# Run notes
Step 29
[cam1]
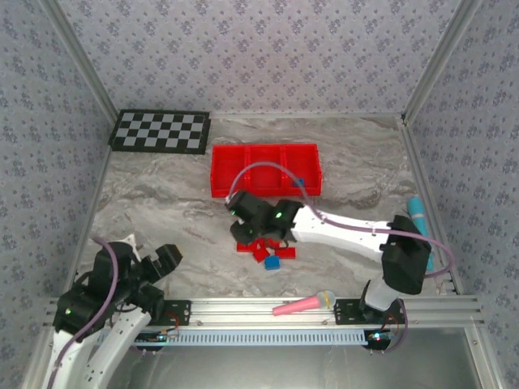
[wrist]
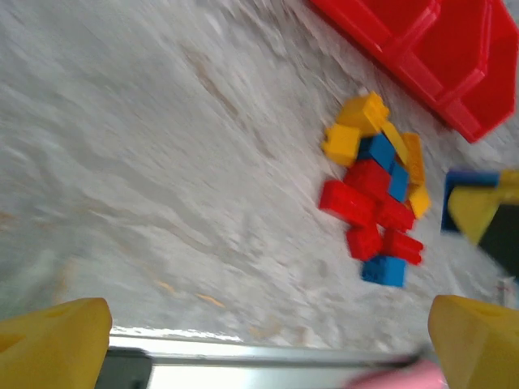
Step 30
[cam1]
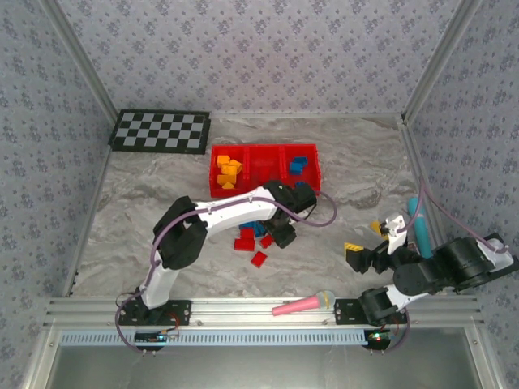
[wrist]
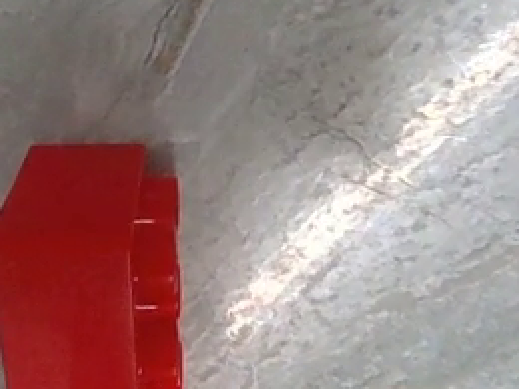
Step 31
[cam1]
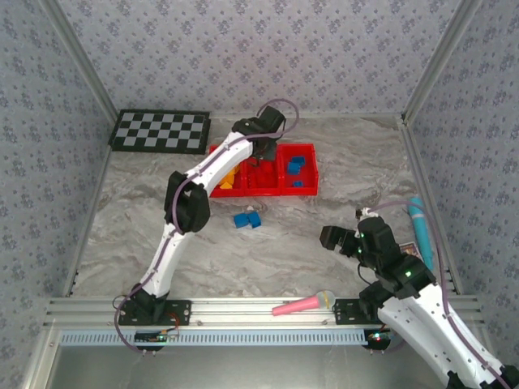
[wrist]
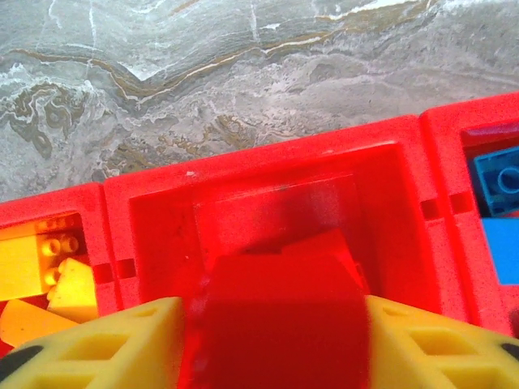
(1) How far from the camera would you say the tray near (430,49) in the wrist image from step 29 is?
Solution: approximately 44.7 centimetres
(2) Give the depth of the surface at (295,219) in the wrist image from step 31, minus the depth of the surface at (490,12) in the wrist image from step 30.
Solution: 6.8 centimetres
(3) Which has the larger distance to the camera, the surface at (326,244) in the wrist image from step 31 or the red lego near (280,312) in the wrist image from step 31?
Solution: the surface at (326,244) in the wrist image from step 31
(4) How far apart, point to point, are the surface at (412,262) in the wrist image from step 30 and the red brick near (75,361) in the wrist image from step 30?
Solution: approximately 6.1 centimetres
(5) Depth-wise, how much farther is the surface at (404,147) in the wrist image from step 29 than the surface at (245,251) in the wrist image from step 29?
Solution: approximately 9.4 centimetres
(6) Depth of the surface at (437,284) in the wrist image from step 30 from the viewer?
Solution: approximately 14.2 centimetres
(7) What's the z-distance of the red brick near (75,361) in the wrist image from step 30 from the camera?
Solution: approximately 10.7 centimetres
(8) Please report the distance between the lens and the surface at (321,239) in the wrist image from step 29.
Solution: approximately 33.3 centimetres
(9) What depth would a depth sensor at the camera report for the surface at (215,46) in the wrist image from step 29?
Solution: approximately 26.7 centimetres
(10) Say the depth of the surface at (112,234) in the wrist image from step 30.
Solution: approximately 10.2 centimetres
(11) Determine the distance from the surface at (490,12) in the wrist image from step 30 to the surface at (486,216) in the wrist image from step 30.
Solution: approximately 3.4 centimetres
